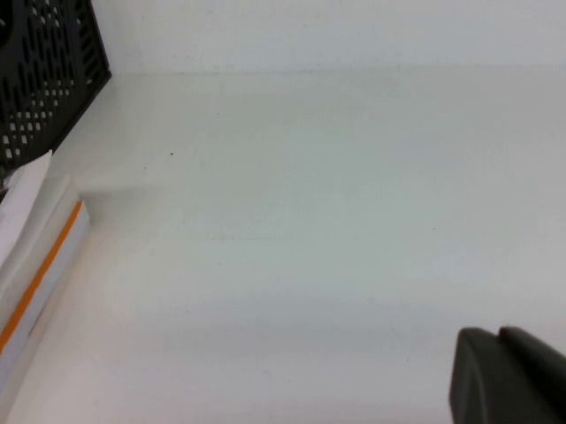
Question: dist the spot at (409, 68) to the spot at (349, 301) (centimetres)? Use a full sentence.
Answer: The segment joining the spot at (409, 68) and the spot at (349, 301) has a length of 32.3 centimetres.

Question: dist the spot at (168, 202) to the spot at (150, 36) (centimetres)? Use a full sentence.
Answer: The segment joining the spot at (168, 202) and the spot at (150, 36) has a length of 23.6 centimetres.

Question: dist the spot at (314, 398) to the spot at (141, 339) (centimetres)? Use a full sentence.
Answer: The segment joining the spot at (314, 398) and the spot at (141, 339) has a length of 10.7 centimetres.

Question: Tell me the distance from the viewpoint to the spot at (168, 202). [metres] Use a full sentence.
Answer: The distance between the lens and the spot at (168, 202) is 0.412 metres.

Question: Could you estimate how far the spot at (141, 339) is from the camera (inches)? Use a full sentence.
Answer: Relative to the camera, the spot at (141, 339) sits at a depth of 12.4 inches.

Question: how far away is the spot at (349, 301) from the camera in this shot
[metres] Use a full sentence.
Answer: Seen from the camera, the spot at (349, 301) lies at a depth of 0.326 metres.

